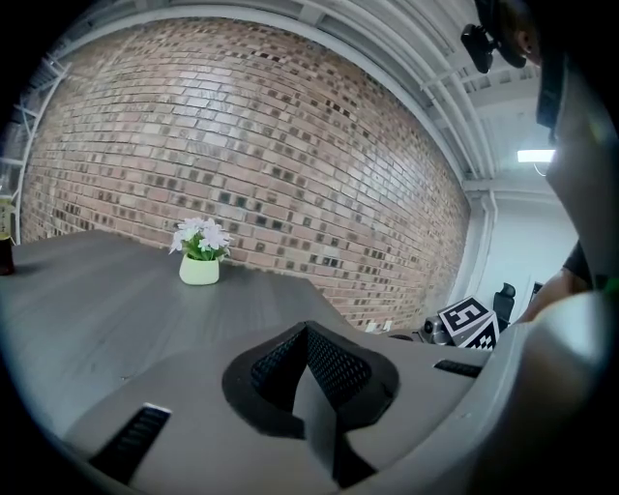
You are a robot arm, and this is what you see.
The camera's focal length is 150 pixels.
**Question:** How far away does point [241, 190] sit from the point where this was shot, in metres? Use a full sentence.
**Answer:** The z-distance from the camera to point [241, 190] is 0.597 metres.

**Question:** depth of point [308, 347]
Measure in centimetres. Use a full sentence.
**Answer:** The range from the camera to point [308, 347] is 9.5 centimetres.

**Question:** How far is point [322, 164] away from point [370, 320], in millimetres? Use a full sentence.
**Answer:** The distance from point [322, 164] to point [370, 320] is 1220 millimetres.

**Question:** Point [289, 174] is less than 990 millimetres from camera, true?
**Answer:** Yes

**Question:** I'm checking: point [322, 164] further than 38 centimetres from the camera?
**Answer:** Yes

